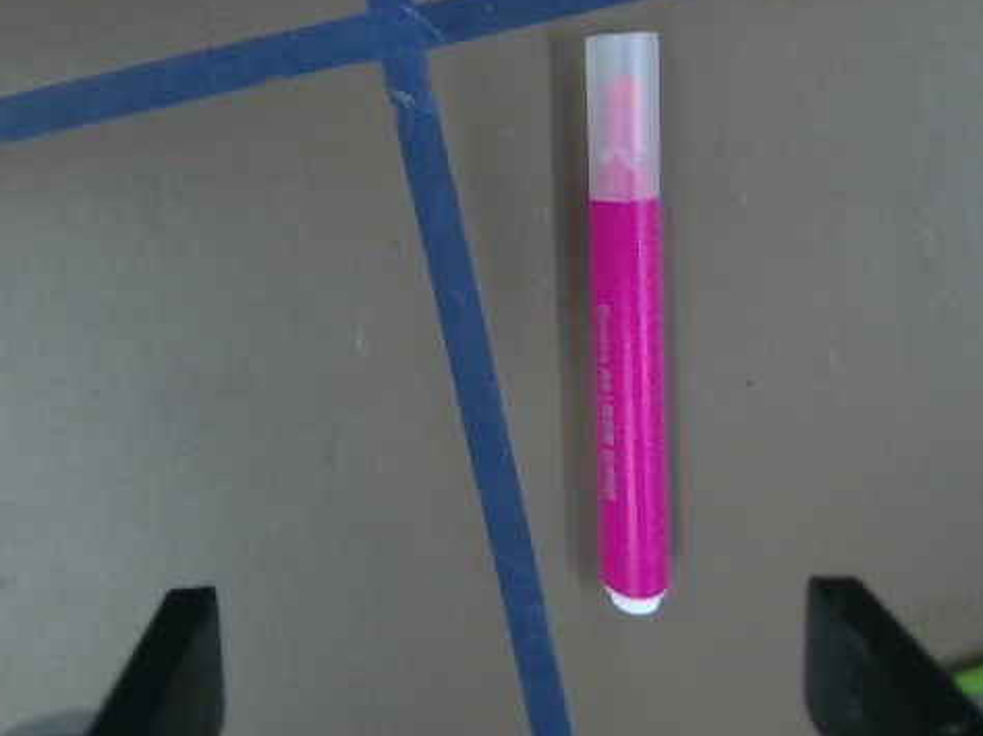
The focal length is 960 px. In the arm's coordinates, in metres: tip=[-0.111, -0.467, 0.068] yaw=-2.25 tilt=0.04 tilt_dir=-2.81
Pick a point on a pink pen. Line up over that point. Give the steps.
Pink pen: pixel (623, 75)
Where the gripper would land: (477, 464)
Gap right in the image ≈ 0.031 m
Gap up in the image ≈ 0.089 m
Image right, in the arm's axes = (cos(yaw), sin(yaw)) = (cos(-2.25), sin(-2.25)) = (-0.628, -0.778)
Image up, in the arm's axes = (-sin(yaw), cos(yaw)) = (0.778, -0.628)
Move = gap right * image right + gap up * image up = 0.031 * (-0.628, -0.778) + 0.089 * (0.778, -0.628) = (0.050, -0.080) m
New position = tip + move = (-0.111, -0.467) + (0.050, -0.080) = (-0.061, -0.547) m
Distance to move = sqrt(0.050^2 + (-0.080)^2) = 0.094 m
Lined up to begin with (within 0.02 m)? 0.094 >= 0.02, so no
